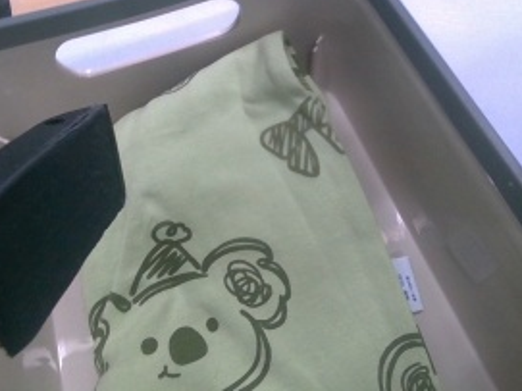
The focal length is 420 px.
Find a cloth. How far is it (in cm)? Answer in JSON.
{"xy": [257, 218], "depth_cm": 17.5}
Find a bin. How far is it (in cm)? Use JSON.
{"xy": [409, 47], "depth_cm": 16.1}
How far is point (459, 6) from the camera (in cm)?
28.9
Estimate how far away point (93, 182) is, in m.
0.08
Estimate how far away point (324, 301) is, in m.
0.17
